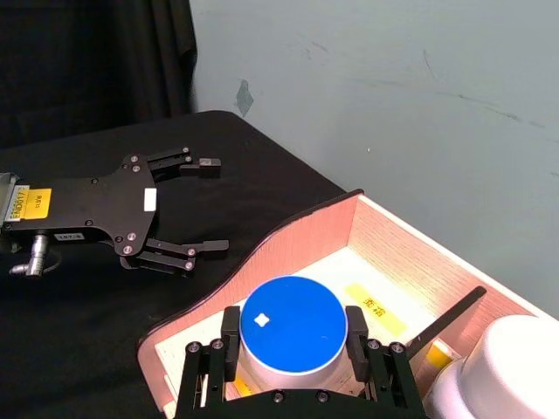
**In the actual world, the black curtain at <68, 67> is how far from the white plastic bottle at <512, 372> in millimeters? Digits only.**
882

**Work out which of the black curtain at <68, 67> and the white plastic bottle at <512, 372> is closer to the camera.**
white plastic bottle

